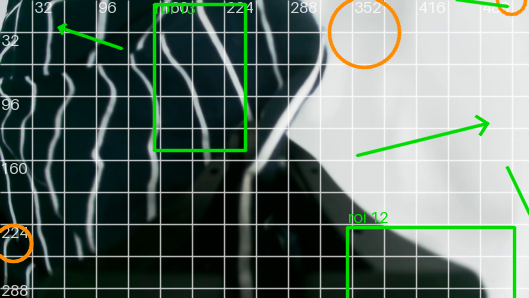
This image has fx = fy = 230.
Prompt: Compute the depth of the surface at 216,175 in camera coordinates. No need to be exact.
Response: approximately 82 millimetres

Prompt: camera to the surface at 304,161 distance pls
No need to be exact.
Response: approximately 88 millimetres

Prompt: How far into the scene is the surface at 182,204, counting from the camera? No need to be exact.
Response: approximately 68 millimetres

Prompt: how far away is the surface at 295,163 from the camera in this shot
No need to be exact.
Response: approximately 88 millimetres

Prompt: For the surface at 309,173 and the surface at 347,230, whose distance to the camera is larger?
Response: the surface at 309,173

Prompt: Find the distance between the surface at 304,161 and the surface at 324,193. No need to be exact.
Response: approximately 19 millimetres

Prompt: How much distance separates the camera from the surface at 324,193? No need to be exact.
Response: approximately 72 millimetres

